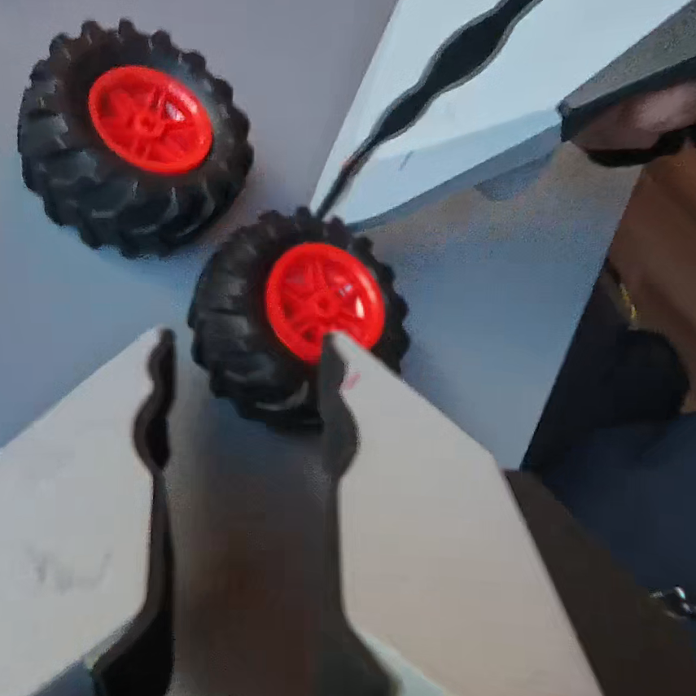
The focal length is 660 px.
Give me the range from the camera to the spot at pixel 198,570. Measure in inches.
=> 5.7
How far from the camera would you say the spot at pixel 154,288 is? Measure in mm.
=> 168
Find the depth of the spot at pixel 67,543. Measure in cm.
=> 7.5
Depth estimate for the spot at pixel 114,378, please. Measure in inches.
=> 4.3
